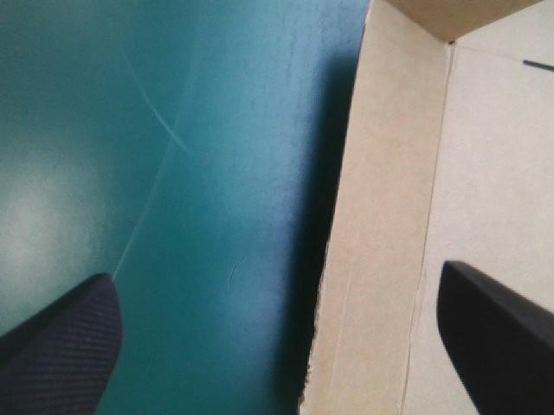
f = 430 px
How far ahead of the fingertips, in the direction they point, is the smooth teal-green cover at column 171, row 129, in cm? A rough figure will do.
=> 19
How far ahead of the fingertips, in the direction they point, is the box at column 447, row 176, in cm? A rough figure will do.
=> 20
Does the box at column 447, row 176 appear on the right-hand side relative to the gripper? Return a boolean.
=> true
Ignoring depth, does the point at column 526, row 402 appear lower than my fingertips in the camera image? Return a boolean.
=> true
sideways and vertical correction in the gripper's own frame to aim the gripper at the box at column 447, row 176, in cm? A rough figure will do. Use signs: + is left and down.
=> [-13, +4]
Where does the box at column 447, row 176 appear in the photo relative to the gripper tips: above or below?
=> above
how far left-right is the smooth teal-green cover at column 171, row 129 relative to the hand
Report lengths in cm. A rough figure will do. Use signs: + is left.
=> +7
